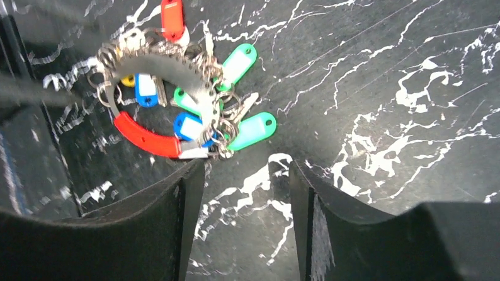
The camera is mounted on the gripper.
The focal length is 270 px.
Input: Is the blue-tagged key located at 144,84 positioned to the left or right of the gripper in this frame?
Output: Left
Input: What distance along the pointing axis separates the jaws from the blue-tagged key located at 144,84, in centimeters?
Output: 12.2 centimeters
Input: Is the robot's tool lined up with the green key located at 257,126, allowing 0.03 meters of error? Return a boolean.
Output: False
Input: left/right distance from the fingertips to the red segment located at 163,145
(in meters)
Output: 0.078 meters left
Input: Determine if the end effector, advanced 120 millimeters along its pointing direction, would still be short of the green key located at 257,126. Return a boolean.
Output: False
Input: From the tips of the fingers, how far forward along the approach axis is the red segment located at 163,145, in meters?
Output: 0.068 meters
